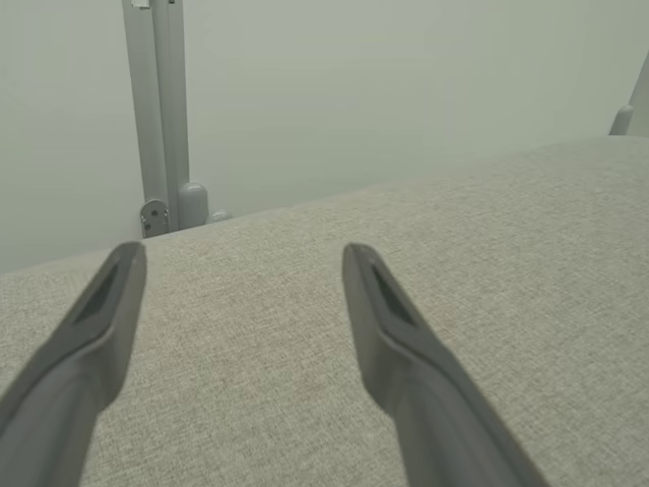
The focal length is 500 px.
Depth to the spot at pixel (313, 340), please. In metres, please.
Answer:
0.237
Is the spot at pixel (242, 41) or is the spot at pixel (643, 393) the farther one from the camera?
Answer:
spot at pixel (242, 41)
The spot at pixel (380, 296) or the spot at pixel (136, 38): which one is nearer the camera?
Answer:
spot at pixel (380, 296)
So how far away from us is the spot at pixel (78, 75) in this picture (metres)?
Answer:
0.486
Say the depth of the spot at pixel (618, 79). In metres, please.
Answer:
1.047
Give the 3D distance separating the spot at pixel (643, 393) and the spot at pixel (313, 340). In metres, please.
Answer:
0.140
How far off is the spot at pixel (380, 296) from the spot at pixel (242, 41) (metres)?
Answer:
0.564
